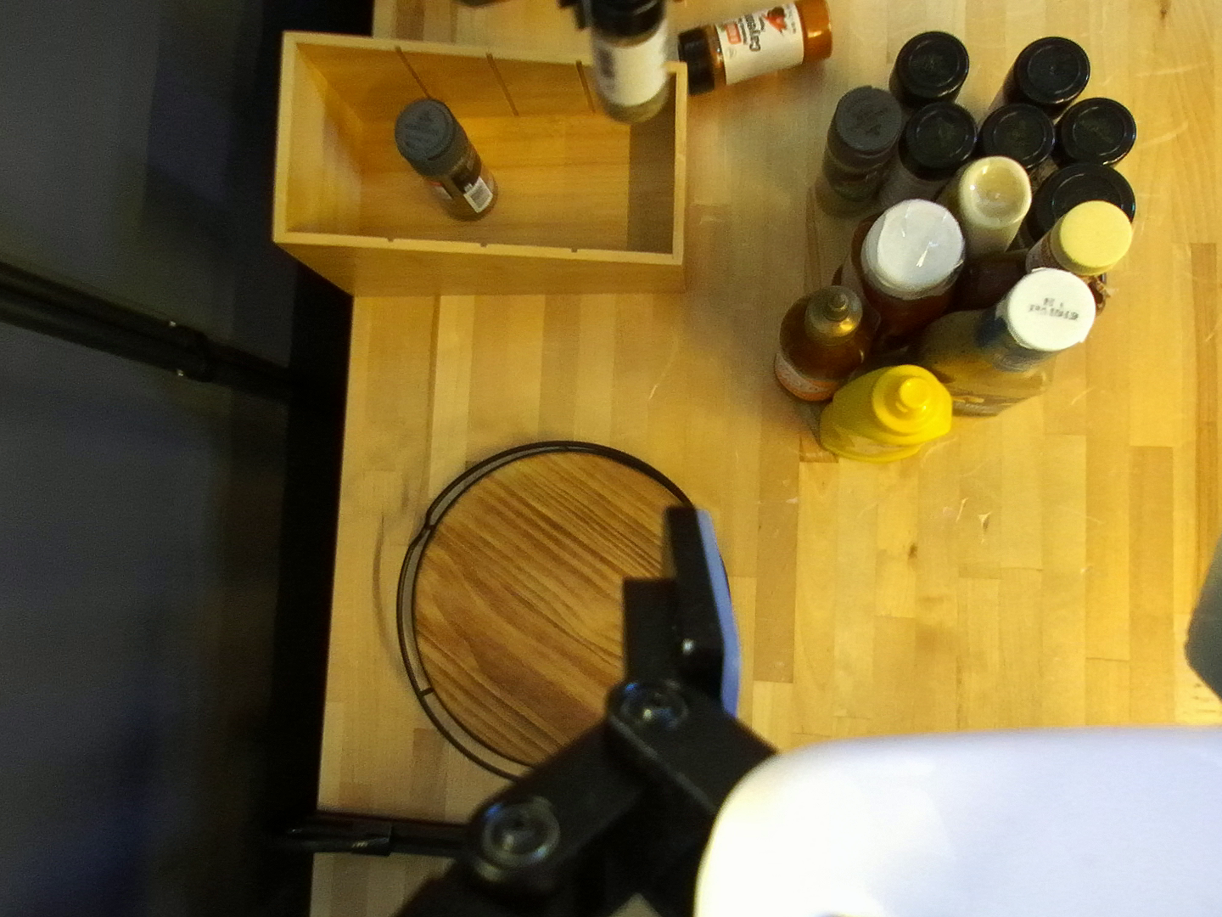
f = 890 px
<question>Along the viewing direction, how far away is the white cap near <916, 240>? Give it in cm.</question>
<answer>51.1 centimetres.</answer>
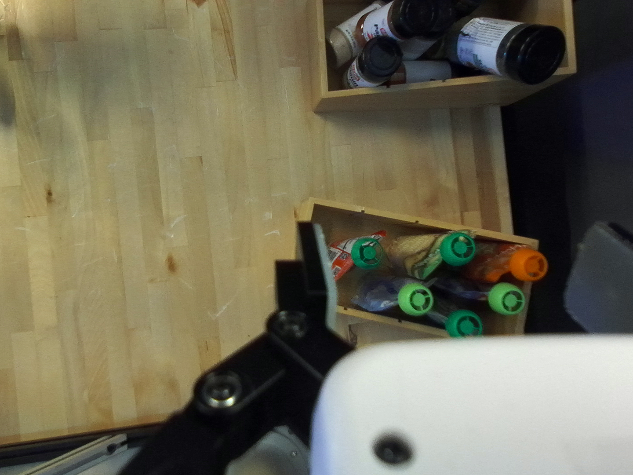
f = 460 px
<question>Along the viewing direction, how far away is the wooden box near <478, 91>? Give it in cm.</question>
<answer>55.9 centimetres.</answer>
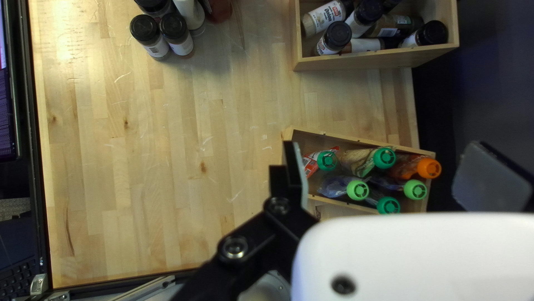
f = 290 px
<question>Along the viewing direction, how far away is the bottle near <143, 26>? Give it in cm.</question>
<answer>47.9 centimetres.</answer>
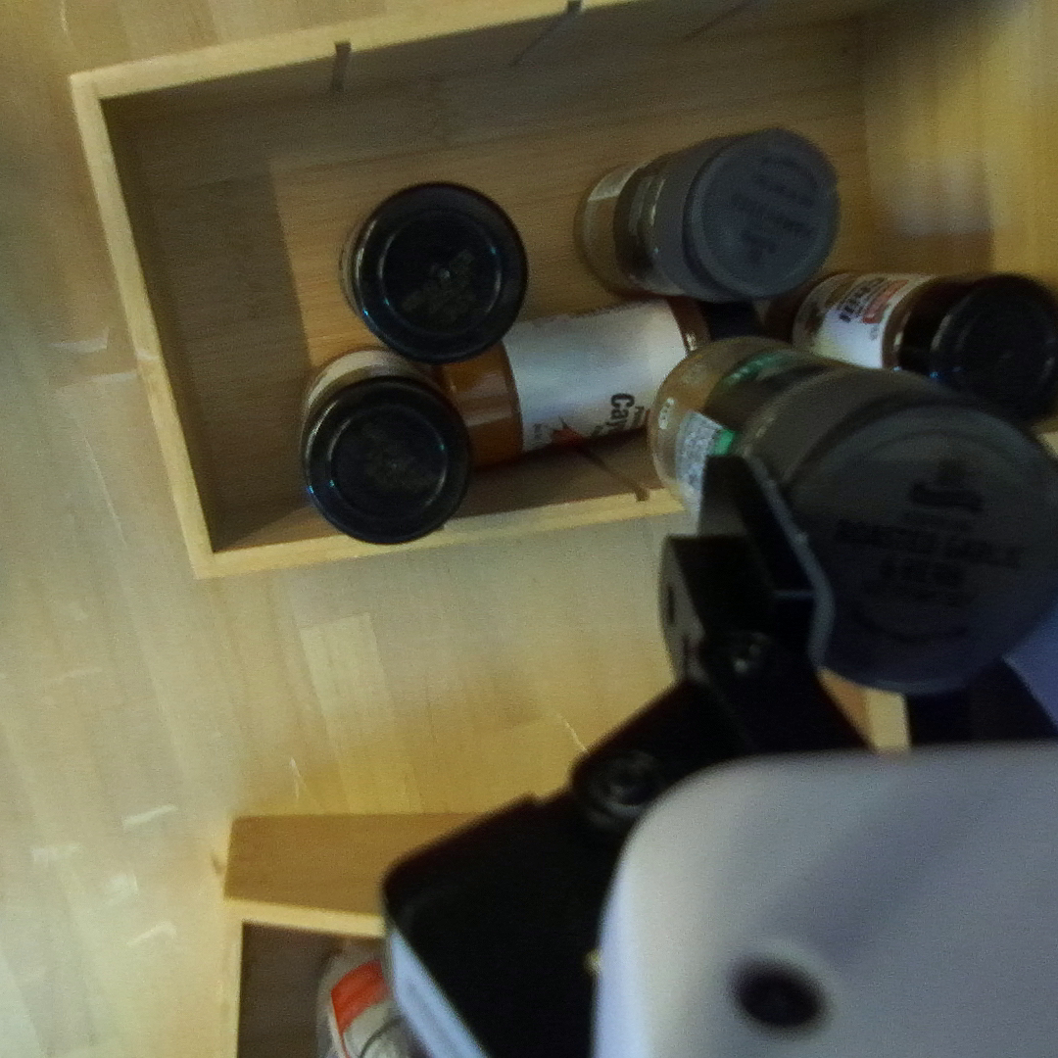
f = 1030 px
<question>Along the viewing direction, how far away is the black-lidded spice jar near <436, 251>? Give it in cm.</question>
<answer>25.4 centimetres.</answer>
